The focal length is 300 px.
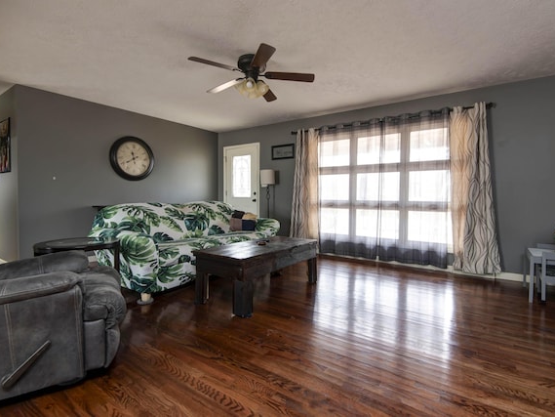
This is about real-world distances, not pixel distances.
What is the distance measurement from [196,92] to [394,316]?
343cm

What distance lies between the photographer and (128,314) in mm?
2545

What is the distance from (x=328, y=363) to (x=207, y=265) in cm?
136

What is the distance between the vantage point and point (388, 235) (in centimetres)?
426

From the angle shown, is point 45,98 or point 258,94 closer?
point 258,94

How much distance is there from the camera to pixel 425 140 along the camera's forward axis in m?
3.92

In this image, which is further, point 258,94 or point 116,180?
point 116,180

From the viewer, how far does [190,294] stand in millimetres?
3066

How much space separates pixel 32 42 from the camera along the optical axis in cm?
267

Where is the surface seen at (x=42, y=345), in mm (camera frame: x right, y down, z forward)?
(-1128, 657, 1459)

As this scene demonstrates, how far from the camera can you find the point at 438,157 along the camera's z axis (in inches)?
151

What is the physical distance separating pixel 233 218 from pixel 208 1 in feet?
9.44

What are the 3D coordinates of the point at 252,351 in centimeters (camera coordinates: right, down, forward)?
(-16, 93, 195)

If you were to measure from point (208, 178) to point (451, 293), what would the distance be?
4738mm

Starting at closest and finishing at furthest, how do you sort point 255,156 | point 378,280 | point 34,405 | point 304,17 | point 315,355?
point 34,405 → point 315,355 → point 304,17 → point 378,280 → point 255,156

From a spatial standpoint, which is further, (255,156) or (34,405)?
(255,156)

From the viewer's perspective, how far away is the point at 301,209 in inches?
198

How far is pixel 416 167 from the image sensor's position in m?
4.00

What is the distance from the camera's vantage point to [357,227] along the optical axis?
15.0ft

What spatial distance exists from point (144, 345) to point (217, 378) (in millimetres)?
669

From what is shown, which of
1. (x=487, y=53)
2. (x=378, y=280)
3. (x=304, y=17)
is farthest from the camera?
(x=378, y=280)

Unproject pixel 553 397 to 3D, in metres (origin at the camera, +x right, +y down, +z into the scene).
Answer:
(1.40, 0.96, 1.46)

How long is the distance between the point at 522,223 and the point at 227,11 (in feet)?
12.6
